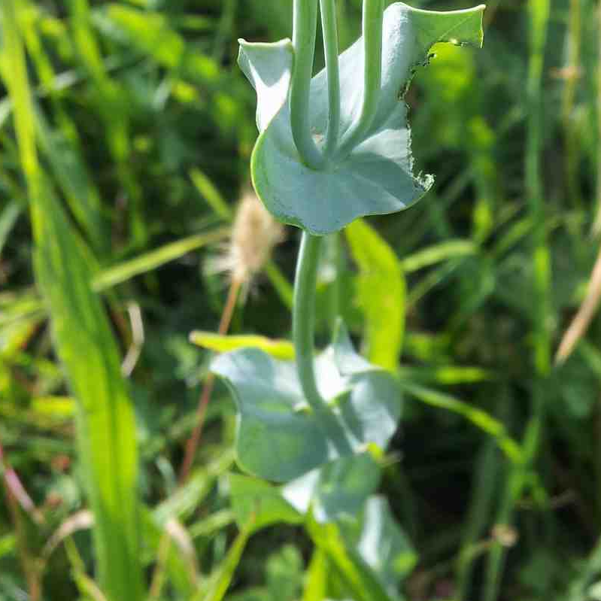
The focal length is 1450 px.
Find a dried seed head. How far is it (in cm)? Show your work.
Location: (252, 239)
Edge pixels: (242, 284), (259, 199)
Size in pixels = sqrt((259 - 242)^2 + (284 - 199)^2) = 87 px
Physical size ≈ 1.9 cm
Depth = focal length * physical size / size in pixels = 1450 * 1.9 / 87 = 31.7 cm
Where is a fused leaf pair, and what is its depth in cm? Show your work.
Location: (381, 140)
Edge pixels: (274, 215), (478, 7)
Size in pixels = sqrt((478 - 274)^2 + (215 - 7)^2) = 291 px
Physical size ≈ 4.5 cm
Depth = focal length * physical size / size in pixels = 1450 * 4.5 / 291 = 22.4 cm
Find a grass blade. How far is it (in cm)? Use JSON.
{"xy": [72, 278], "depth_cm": 32.7}
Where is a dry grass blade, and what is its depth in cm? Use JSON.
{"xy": [591, 292], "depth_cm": 34.1}
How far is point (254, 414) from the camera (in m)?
0.264
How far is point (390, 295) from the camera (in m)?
0.323
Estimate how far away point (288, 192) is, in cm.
21.9
